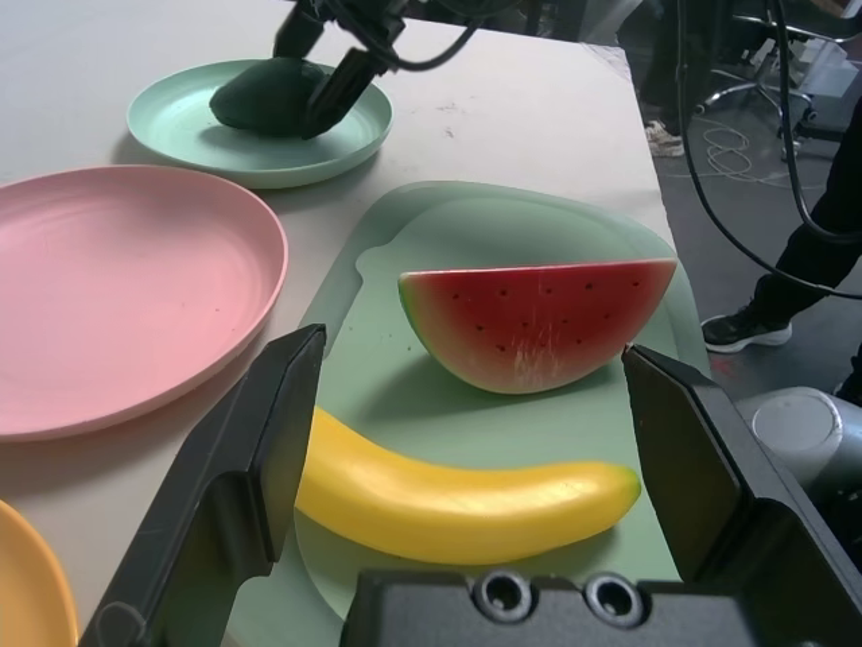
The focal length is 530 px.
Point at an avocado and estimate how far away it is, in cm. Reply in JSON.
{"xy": [264, 101], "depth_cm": 37.3}
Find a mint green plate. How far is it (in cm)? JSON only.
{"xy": [171, 120], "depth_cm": 39.8}
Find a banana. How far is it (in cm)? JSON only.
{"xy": [396, 504], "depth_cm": 17.3}
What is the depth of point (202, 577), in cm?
7.5
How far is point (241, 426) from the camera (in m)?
0.09
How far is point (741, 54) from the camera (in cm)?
247.9
